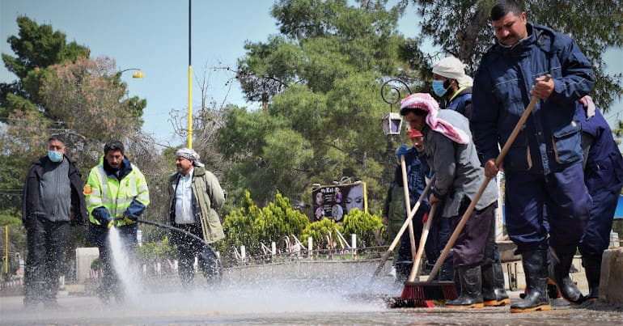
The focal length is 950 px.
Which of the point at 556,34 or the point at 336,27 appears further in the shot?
the point at 336,27

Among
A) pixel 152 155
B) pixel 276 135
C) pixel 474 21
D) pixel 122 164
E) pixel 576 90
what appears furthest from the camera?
pixel 152 155

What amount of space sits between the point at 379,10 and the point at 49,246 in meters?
24.1

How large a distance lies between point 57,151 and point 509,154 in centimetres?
534

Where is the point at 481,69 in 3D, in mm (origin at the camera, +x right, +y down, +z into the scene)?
(1048, -573, 5832)

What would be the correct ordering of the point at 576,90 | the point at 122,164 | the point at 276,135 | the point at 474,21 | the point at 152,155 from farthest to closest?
the point at 152,155 > the point at 276,135 > the point at 474,21 > the point at 122,164 > the point at 576,90

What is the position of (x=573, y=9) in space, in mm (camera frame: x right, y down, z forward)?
(3711, -2179, 13438)

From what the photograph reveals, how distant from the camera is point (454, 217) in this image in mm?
6195

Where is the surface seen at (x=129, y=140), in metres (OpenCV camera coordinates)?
(-7.24, -0.90, 37.78)

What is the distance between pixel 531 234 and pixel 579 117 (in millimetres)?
787

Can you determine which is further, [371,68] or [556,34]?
[371,68]

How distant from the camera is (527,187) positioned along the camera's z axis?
5.54 metres

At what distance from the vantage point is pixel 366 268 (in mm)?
15047

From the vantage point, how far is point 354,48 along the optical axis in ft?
100

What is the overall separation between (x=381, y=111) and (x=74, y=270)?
10.4m

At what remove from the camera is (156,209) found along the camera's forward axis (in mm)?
38344

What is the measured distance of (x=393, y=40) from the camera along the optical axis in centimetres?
3138

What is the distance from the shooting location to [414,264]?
663 cm

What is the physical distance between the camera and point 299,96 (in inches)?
1144

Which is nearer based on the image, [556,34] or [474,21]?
[556,34]

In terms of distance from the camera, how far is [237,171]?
107 ft

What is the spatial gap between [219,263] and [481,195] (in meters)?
4.63

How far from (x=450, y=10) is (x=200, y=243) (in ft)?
27.0
